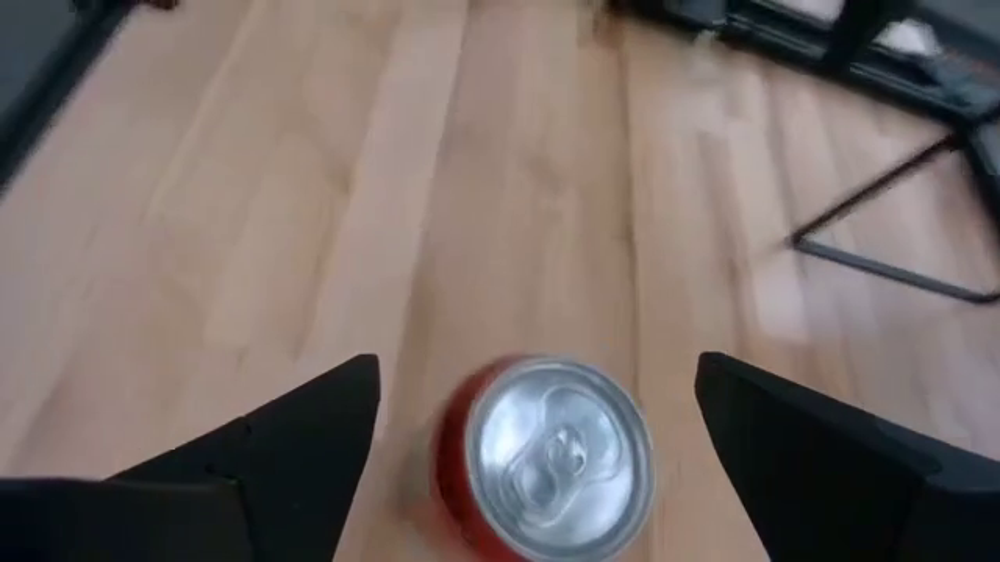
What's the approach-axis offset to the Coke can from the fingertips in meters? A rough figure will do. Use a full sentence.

Depth-wise, along the approach, the Coke can lies in front of the fingers by 0.01 metres.

